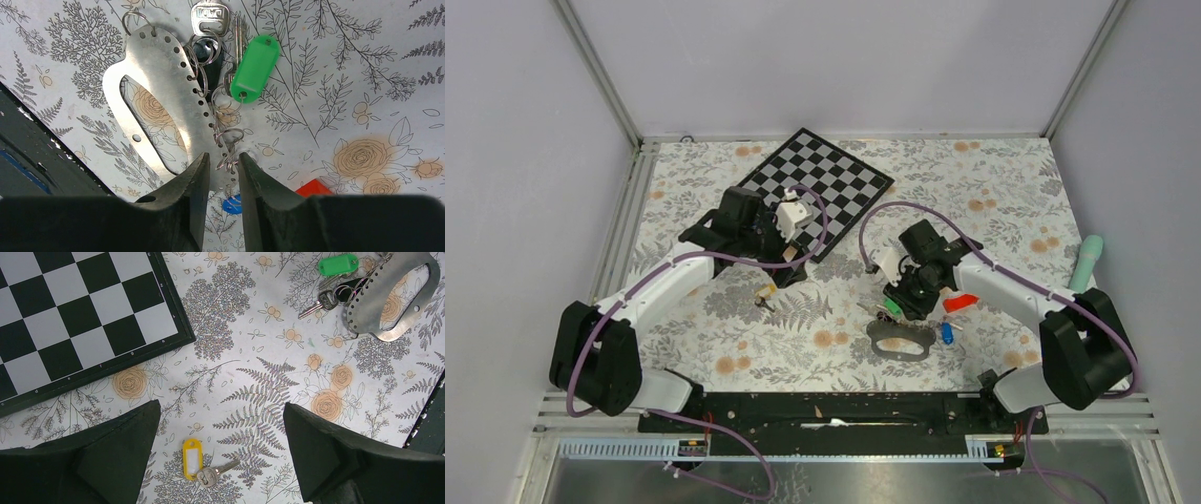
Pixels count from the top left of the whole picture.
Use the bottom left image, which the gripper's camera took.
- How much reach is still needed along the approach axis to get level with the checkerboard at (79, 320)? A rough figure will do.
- 117 mm
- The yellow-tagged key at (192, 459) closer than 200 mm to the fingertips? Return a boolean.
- true
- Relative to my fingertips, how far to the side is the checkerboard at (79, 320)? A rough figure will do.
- left 150 mm
